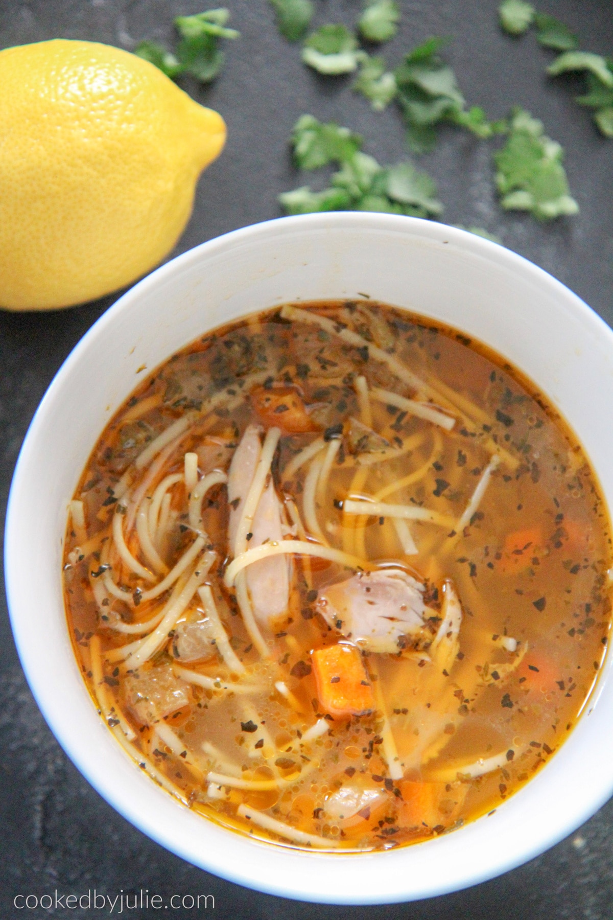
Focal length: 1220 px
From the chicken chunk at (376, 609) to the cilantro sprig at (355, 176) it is 115 millimeters.
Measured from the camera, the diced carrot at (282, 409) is 285 millimeters away.
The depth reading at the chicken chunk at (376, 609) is 287 millimeters.
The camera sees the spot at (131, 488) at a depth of 280 millimeters.
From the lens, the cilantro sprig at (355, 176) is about 321 millimeters away.
